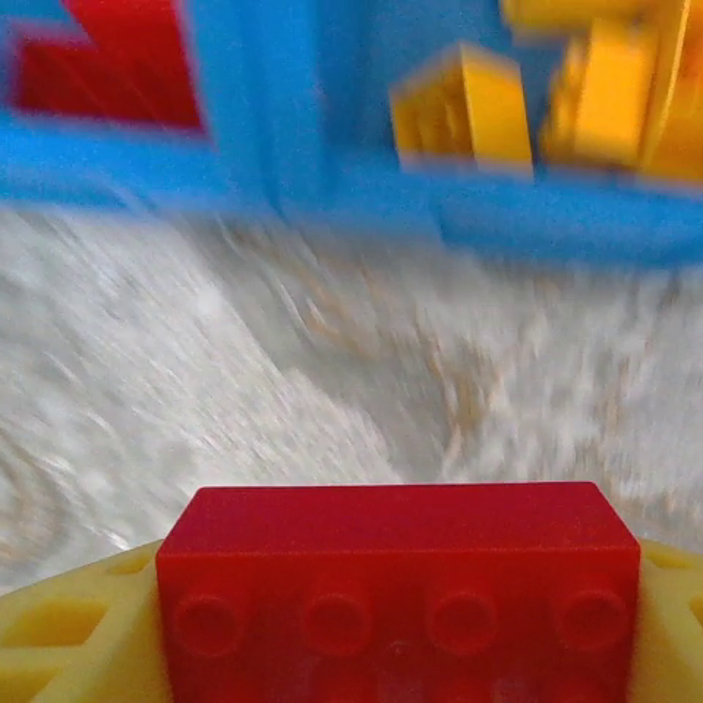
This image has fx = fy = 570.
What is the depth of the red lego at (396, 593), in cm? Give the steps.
Actual size ~ 6.1 cm
Endpoints: (160, 593), (636, 593)
Size in the image = 636 - 160 = 476 px
Depth = focal length * actual size / size in the image = 570 * 6.1 / 476 = 7.3 cm
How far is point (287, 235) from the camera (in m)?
0.20
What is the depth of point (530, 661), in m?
0.07
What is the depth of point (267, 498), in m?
0.08
